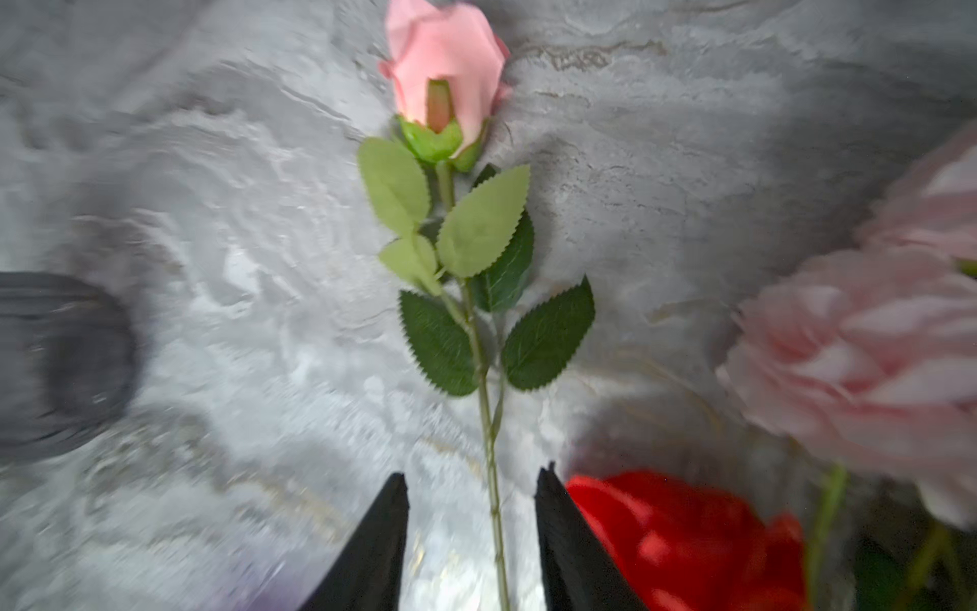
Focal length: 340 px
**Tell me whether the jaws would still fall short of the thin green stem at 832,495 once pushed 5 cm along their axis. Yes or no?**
No

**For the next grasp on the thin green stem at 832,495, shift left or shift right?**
Right

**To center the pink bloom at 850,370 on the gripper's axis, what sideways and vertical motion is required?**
Right 105 mm / up 28 mm

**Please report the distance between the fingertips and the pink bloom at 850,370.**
About 110 mm

